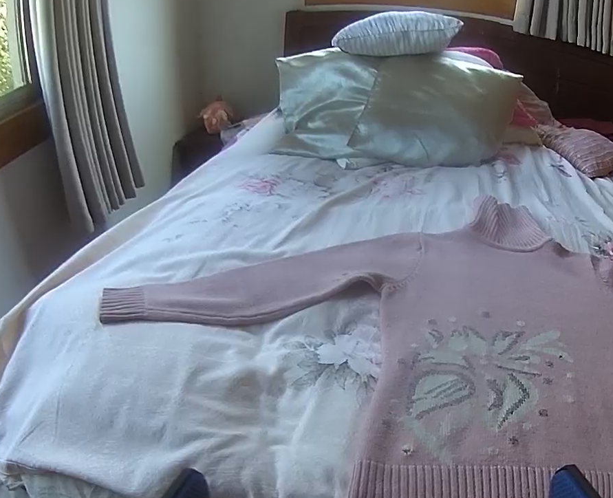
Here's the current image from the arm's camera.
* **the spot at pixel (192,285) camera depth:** 0.664 meters
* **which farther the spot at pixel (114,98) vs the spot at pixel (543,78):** the spot at pixel (543,78)
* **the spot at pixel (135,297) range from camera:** 0.621 meters
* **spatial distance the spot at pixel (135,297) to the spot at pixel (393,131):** 0.819 meters
